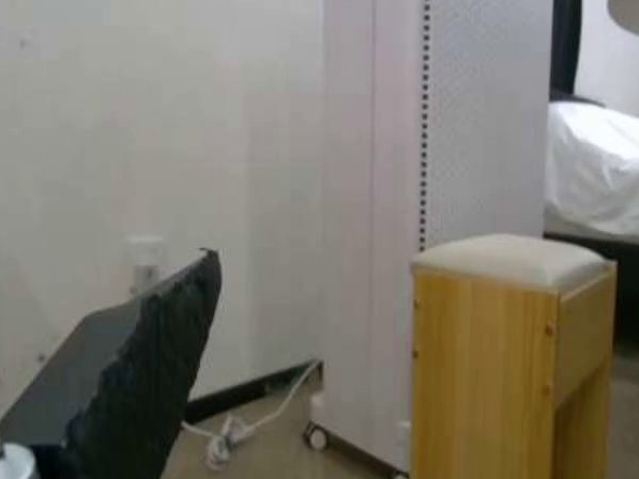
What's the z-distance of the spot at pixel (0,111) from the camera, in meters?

I'd say 1.2 m.

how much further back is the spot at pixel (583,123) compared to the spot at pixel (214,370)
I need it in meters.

By about 0.5 m.

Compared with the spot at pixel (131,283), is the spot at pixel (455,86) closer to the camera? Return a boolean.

true

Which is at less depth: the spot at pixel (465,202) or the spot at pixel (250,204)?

That's the spot at pixel (465,202).

